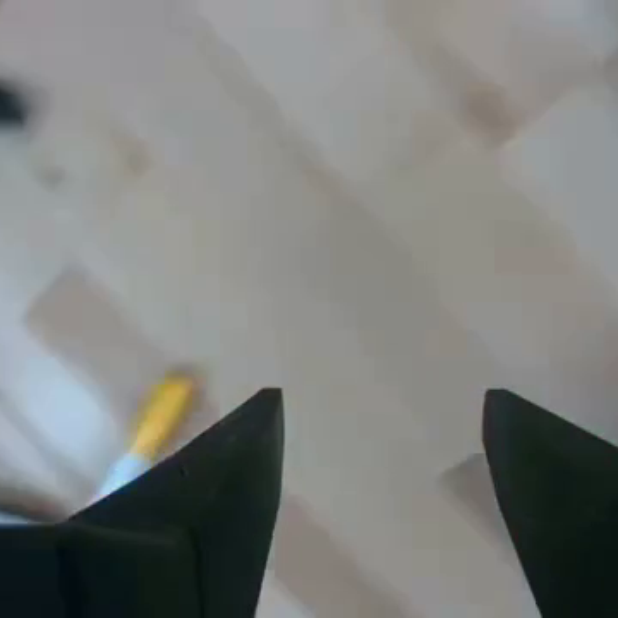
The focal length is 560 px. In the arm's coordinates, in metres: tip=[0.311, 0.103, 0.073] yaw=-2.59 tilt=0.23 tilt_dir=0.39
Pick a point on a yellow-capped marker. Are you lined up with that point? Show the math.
Yellow-capped marker: pixel (150, 431)
Going straight down, the gripper lands at: (420, 289)
Offset right in the image ≈ -0.099 m
Offset up in the image ≈ -0.060 m
Image right, in the arm's axes = (cos(yaw), sin(yaw)) = (cos(-2.59), sin(-2.59)) = (-0.852, -0.524)
Image up, in the arm's axes = (-sin(yaw), cos(yaw)) = (0.524, -0.852)
Move = offset right · image right + offset up · image up = -0.099 · (-0.852, -0.524) + (-0.060) · (0.524, -0.852) = (0.053, 0.103) m
New position = tip + move = (0.311, 0.103) + (0.053, 0.103) = (0.364, 0.206) m
Distance to move = √(0.053² + 0.103²) = 0.116 m
Lined up (within 0.02 m)? 0.116 ≥ 0.02, so no
